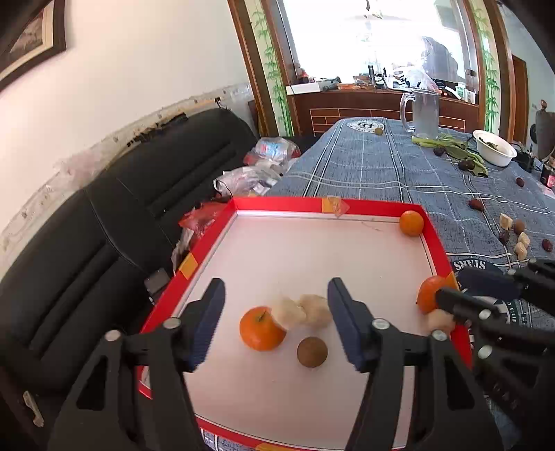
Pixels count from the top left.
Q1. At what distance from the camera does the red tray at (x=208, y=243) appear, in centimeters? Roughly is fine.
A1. Roughly 24cm.

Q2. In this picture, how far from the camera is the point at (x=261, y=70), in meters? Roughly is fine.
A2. Looks like 1.20m.

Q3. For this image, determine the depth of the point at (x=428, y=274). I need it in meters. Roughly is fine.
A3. Approximately 0.17m.

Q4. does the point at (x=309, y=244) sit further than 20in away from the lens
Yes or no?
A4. No.

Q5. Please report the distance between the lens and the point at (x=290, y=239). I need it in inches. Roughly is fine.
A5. It's roughly 10in from the lens.

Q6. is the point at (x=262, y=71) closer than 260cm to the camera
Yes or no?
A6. Yes.

